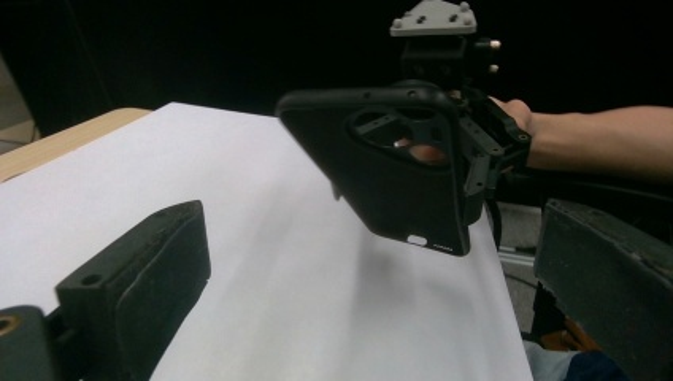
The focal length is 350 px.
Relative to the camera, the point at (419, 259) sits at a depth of 307 millimetres.
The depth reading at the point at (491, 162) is 202 millimetres.
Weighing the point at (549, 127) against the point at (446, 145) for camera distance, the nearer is the point at (446, 145).
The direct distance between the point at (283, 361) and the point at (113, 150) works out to 366 millimetres.
